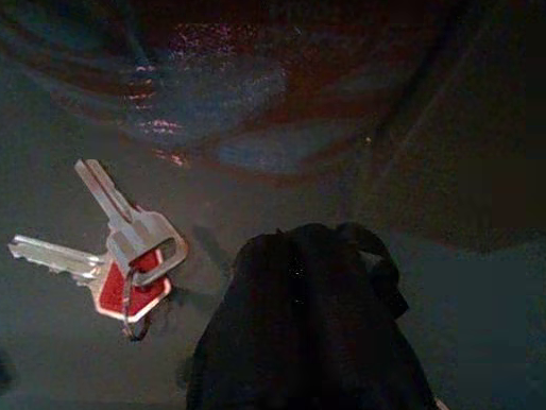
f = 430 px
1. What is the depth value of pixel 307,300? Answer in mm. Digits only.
72
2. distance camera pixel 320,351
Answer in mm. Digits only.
62
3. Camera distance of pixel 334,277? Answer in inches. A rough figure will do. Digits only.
3
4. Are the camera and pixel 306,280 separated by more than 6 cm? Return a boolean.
True
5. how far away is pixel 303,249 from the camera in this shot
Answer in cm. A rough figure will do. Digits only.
9
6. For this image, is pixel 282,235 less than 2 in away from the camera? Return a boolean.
False
